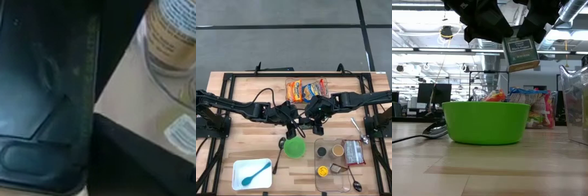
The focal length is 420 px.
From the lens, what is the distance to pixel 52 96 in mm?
98

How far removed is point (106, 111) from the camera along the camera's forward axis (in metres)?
0.341

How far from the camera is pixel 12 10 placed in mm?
101

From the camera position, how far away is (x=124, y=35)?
10.9 cm

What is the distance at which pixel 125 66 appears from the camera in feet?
1.204

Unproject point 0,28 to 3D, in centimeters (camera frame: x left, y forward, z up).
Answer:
(2.3, 9.9, 1.7)

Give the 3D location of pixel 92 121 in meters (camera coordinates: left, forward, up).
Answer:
(0.002, 0.098, -0.005)

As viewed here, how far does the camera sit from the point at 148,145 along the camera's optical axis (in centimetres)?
9.3

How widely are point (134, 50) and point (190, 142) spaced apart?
0.348ft

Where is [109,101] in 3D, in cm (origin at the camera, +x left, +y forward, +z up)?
(-0.7, 34.6, -0.2)

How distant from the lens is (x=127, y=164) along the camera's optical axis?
0.085 metres

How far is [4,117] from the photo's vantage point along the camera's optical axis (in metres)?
0.094

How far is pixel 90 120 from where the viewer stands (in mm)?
98
